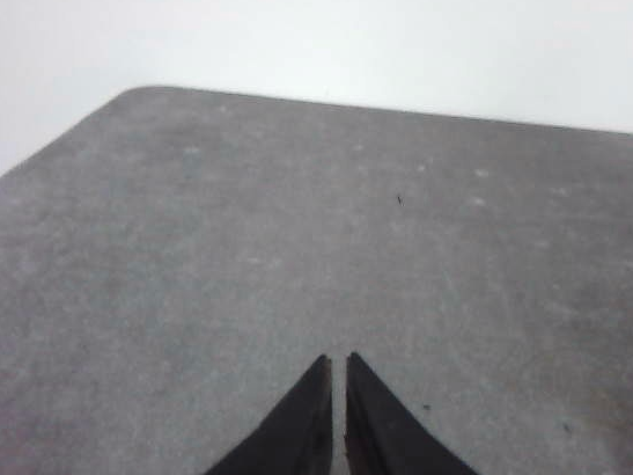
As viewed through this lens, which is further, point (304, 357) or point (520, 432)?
point (304, 357)

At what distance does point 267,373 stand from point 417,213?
232 mm

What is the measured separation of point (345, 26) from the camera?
67.1 centimetres

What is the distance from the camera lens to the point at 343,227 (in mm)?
434

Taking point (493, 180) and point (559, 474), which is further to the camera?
point (493, 180)

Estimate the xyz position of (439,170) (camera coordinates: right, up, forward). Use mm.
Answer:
(130, 71, 551)

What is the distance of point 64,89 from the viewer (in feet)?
2.399

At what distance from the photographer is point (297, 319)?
0.329 m

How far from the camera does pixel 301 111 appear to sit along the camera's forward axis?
26.96 inches

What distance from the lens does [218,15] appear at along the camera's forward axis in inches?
26.53

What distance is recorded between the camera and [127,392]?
272mm

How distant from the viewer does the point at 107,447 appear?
24.4 cm

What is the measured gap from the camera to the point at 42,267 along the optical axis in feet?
1.175

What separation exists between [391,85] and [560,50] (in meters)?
0.220

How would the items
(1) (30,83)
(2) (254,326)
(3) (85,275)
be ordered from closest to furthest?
(2) (254,326), (3) (85,275), (1) (30,83)

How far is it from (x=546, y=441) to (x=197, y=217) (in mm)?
297

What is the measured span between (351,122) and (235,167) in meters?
0.205

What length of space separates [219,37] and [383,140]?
0.850 ft

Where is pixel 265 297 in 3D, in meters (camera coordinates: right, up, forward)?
(-0.033, -0.039, 0.346)

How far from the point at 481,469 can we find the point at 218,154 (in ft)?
1.311

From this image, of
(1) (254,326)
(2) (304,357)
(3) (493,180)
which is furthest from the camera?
(3) (493,180)

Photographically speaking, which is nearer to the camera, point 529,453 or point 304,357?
point 529,453

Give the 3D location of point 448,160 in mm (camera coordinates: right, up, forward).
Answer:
(146, 85, 576)
